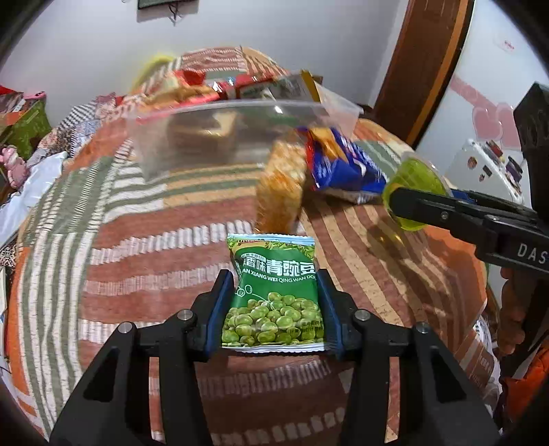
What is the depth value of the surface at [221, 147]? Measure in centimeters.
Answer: Around 20.6 centimeters.
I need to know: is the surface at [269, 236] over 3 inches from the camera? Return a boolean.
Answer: True
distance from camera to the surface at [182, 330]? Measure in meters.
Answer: Around 0.065 meters.
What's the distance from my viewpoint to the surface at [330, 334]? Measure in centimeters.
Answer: Around 7.8 centimeters.
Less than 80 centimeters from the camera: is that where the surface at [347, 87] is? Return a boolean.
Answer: False
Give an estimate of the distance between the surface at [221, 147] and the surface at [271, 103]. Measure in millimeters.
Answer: Around 69 millimeters.
